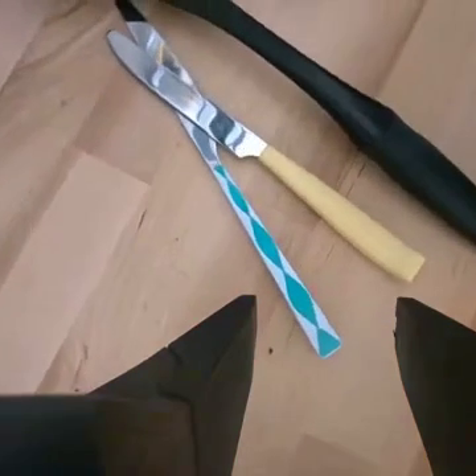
Distance from the fingertips to the black ladle: 15 centimeters.
The camera is separated from the yellow-handled knife by 24 centimeters.
The teal-patterned stick is located 13 centimeters from the end effector's fingertips.
Taken left-right from the claw, the yellow-handled knife is located 2 centimeters left.
